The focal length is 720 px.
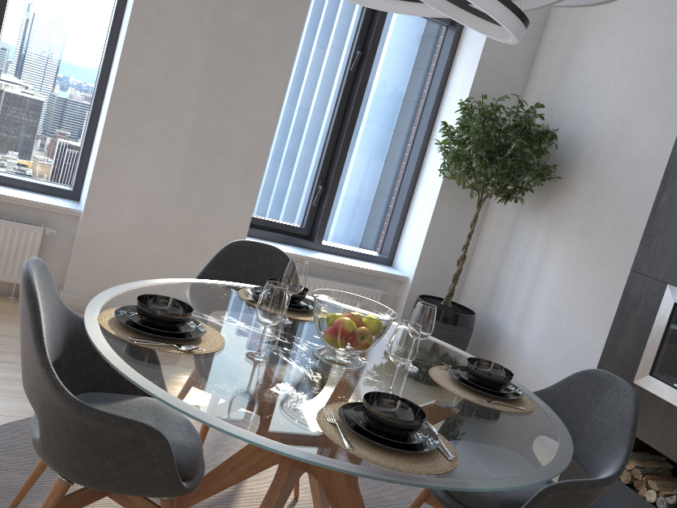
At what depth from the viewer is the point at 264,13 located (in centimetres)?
432

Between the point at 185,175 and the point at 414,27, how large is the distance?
207cm

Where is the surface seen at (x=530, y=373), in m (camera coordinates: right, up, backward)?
(1.23, -0.77, -4.59)

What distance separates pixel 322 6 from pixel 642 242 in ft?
8.81

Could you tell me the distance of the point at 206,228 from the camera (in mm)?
4527

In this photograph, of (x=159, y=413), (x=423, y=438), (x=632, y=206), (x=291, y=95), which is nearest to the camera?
(x=423, y=438)

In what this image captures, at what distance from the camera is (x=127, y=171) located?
4.26 meters

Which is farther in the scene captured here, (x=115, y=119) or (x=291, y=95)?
(x=291, y=95)

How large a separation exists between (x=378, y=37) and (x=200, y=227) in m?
1.84

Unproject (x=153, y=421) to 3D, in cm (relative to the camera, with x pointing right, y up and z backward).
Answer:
(-55, -49, -215)

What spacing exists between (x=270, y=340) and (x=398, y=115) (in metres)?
3.43

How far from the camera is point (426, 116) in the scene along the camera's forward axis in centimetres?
536

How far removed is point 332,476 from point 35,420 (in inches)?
34.8

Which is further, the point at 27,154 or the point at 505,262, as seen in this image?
the point at 505,262

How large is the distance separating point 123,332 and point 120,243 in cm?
254

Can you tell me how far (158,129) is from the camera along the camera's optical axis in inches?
168

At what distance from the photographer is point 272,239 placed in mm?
5079

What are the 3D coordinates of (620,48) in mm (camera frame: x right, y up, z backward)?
(1756, 1280, -4394)

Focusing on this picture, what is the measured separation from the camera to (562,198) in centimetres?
461

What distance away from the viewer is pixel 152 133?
167 inches

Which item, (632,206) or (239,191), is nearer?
(632,206)

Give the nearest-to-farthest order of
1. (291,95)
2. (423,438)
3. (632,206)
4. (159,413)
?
1. (423,438)
2. (159,413)
3. (632,206)
4. (291,95)

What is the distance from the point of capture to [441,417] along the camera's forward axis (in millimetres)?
1988
